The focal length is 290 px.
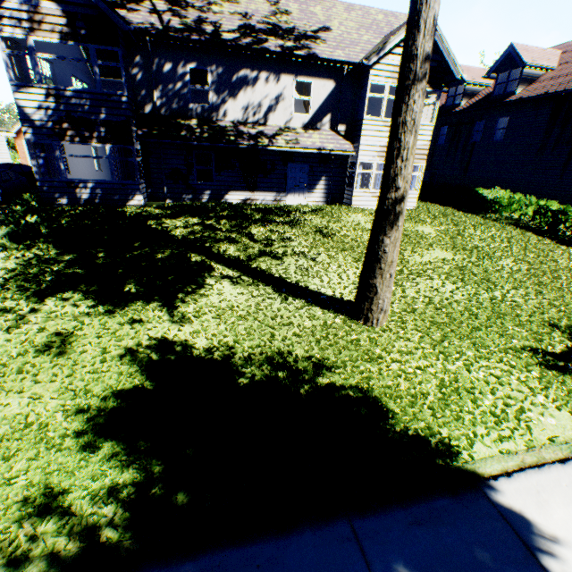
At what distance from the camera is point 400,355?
5.84 m

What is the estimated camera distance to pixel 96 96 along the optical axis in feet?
38.8

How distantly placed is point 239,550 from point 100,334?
14.9 ft

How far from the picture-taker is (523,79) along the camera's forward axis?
19.6 meters

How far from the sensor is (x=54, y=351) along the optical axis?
205 inches

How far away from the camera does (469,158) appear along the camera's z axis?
23484mm

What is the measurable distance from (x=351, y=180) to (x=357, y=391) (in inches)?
566

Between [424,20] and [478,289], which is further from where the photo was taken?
[478,289]

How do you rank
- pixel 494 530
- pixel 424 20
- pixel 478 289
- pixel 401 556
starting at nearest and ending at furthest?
pixel 401 556
pixel 494 530
pixel 424 20
pixel 478 289

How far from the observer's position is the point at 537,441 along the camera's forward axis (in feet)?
14.2

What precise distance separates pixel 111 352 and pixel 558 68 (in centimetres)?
2984

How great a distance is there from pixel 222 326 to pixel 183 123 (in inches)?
461

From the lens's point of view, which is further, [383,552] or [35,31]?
[35,31]

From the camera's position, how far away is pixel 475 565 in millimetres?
2908

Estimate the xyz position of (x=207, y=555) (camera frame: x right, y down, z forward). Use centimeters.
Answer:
(-78, 270, 287)

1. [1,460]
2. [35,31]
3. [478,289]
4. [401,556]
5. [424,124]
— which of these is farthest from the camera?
[424,124]

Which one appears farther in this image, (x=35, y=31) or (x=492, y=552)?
(x=35, y=31)

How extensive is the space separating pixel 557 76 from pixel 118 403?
28.7 meters

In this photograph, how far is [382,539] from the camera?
121 inches

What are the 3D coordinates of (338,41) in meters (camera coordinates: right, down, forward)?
(2.72, -12.71, 14.88)

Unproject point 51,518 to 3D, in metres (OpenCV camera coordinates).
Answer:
(-2.53, 2.51, 3.08)

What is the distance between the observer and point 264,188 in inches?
623

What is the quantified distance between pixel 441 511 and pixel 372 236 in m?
4.59
